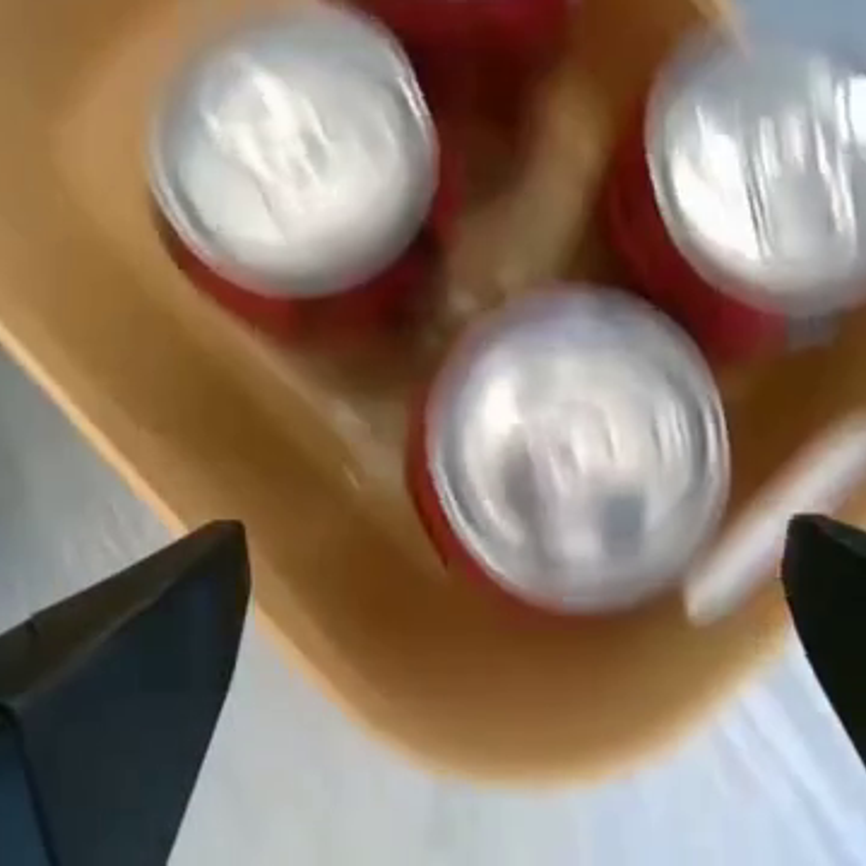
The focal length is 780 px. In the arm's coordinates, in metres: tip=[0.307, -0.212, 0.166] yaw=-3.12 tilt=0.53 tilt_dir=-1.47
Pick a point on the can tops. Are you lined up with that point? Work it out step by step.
Can tops: pixel (568, 446)
Going straight down, the gripper lands at: (511, 563)
Gap right in the picture ≈ 0.011 m
Gap up in the picture ≈ 0.023 m
Picture right, in the arm's axes = (cos(yaw), sin(yaw)) = (cos(-3.12), sin(-3.12)) = (-1.000, -0.022)
Picture up, in the arm's axes = (-sin(yaw), cos(yaw)) = (0.022, -1.000)
Move = gap right × picture right + gap up × picture up = 0.011 × (-1.000, -0.022) + 0.023 × (0.022, -1.000) = (-0.010, -0.023) m
New position = tip + move = (0.307, -0.212) + (-0.010, -0.023) = (0.297, -0.235) m
Length of the move = √((-0.010)² + (-0.023)²) = 0.025 m
Lined up (within 0.02 m)? 0.025 ≥ 0.02, so no
